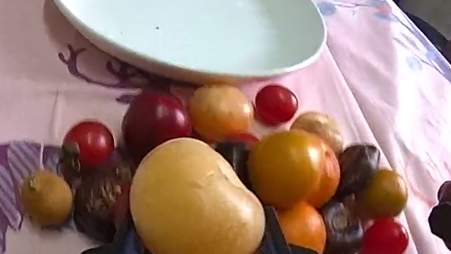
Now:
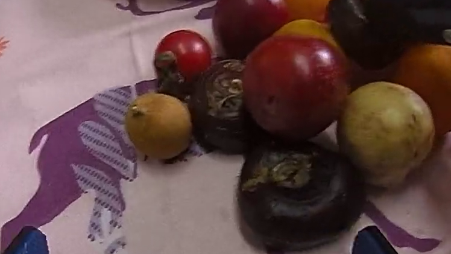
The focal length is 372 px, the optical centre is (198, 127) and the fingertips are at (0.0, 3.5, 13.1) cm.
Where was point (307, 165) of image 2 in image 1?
out of view
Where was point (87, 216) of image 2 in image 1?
out of view
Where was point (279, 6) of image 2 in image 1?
[182, 127]
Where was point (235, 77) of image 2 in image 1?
[118, 184]
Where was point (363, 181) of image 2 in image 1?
out of view
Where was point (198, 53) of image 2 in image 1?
[100, 146]
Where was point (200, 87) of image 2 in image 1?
[88, 182]
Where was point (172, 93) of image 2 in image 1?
[67, 176]
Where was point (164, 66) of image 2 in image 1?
[69, 152]
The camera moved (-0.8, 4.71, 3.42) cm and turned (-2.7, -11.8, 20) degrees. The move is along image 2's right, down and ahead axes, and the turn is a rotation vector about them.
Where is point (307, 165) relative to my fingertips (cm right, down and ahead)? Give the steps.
In image 1: out of view, so can't triangulate
Depth: about 12.8 cm
Right of the camera = (x - centre x) * depth / focal length = (307 - 198) * 12.8 / 372 = 3.8 cm
Down from the camera = (y - centre y) * depth / focal length = (165 - 127) * 12.8 / 372 = 1.3 cm
Offset = (right, down, depth) - fingertips = (3.8, 1.3, 12.8) - (0.0, 3.5, 13.1) = (3.8, -2.2, -0.3) cm
Is that point where the fingertips would close? no
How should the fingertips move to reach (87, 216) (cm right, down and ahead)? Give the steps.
In image 1: out of view, so can't triangulate
Depth: about 14.9 cm
Right of the camera: about -4.7 cm
Down from the camera: about 3.7 cm
Offset = (right, down, depth) - fingertips = (-4.7, 3.7, 14.9) - (0.0, 3.5, 13.1) = (-4.7, 0.2, 1.8) cm
Is that point where the fingertips would close? no
